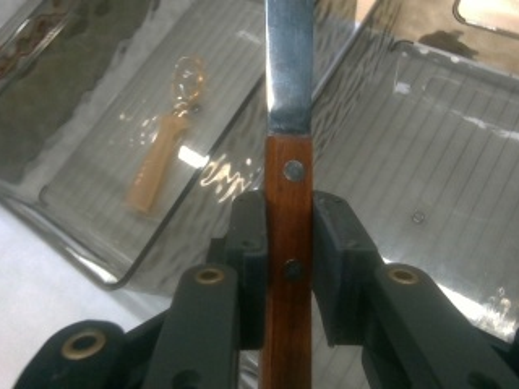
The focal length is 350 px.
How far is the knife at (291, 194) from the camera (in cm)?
9.1
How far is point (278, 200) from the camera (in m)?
0.091
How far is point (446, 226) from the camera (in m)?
0.220
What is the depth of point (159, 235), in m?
0.172
